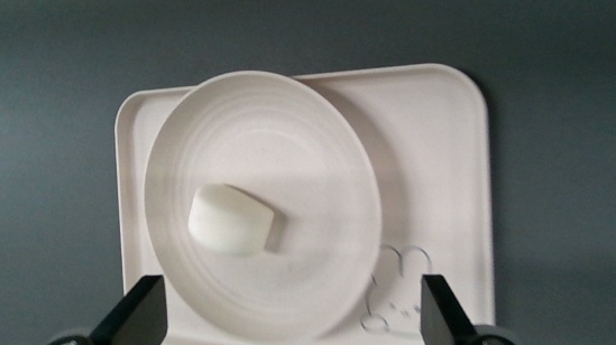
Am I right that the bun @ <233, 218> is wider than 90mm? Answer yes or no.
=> No.
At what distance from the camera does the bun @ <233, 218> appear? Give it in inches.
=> 12.8
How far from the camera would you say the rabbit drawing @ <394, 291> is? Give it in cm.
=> 29.4
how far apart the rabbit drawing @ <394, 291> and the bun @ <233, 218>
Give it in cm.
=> 12.6
